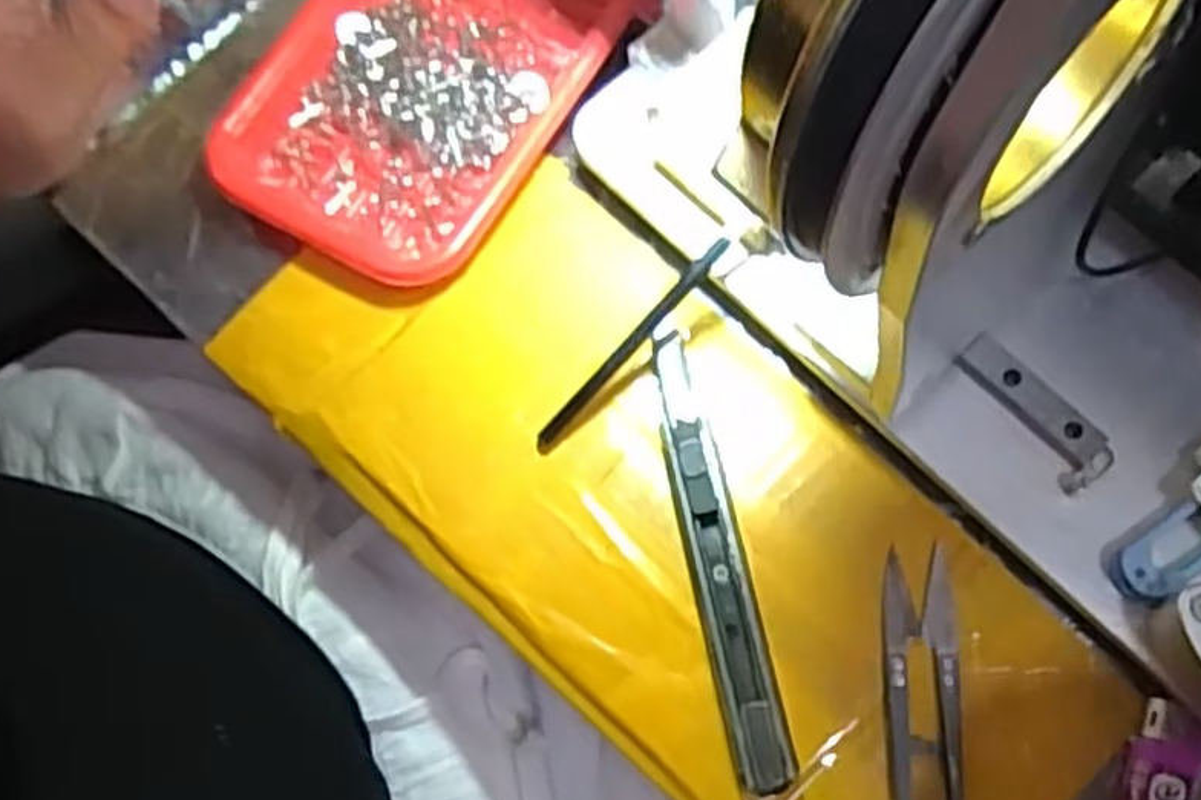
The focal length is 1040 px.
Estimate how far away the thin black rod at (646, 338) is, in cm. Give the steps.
Opposite edges: (729, 238), (538, 452)
Real size across the line of sight ≈ 9.6 cm
Size in pixels = √((729 − 538)² + (452 − 238)²) = 287 px
Depth = focal length × real size / size in pixels = 1040 × 9.6 / 287 = 34.8 cm
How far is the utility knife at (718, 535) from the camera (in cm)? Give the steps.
Opposite edges: (659, 333), (774, 799)
Real size across the line of sight ≈ 15.5 cm
Size in pixels = √((774 − 659)² + (799 − 333)²) = 480 px
Depth = focal length × real size / size in pixels = 1040 × 15.5 / 480 = 33.6 cm
